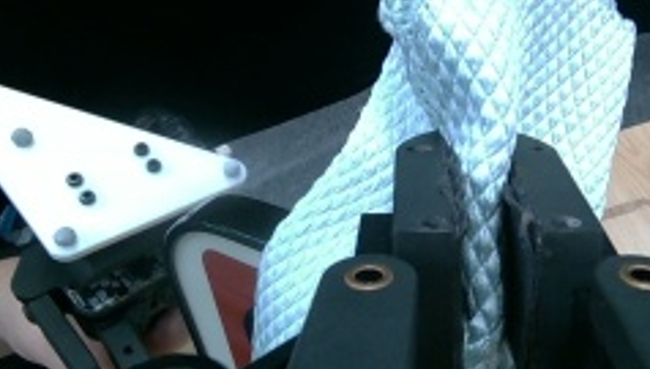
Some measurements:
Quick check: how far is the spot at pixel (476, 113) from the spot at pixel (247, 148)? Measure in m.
1.358 m

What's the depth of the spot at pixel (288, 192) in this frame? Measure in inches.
51.5 in

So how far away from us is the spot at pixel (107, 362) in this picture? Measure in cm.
24.8 cm

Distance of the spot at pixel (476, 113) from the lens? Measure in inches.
3.6 in

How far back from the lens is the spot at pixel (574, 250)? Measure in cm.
7.2 cm

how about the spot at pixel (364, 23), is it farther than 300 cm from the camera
No

